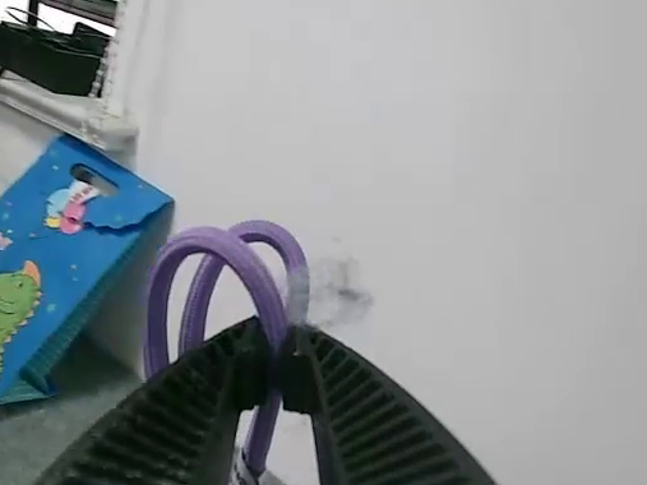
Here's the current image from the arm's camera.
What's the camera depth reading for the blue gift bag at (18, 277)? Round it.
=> ~0.61 meters
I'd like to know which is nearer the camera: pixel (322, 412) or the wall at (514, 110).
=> pixel (322, 412)
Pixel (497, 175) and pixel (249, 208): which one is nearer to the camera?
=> pixel (497, 175)
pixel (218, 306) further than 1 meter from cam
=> nope
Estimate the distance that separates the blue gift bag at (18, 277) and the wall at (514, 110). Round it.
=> ~0.51 meters
